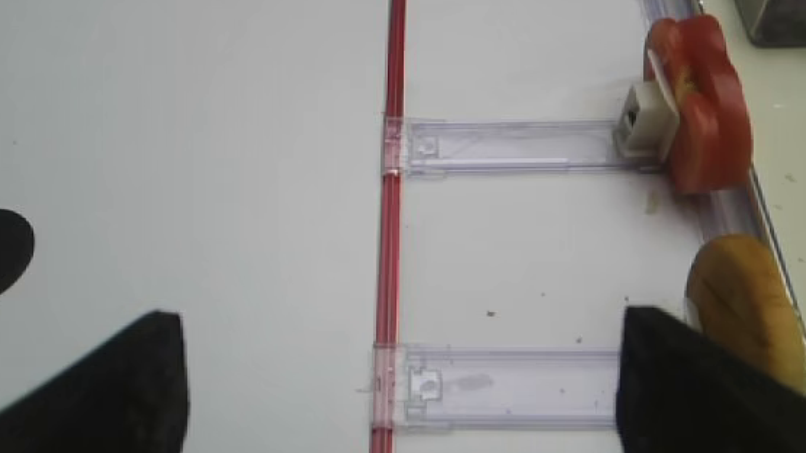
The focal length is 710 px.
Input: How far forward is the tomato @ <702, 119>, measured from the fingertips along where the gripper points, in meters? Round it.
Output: approximately 0.20 m
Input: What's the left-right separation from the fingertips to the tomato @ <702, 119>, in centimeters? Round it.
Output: 14 cm to the right
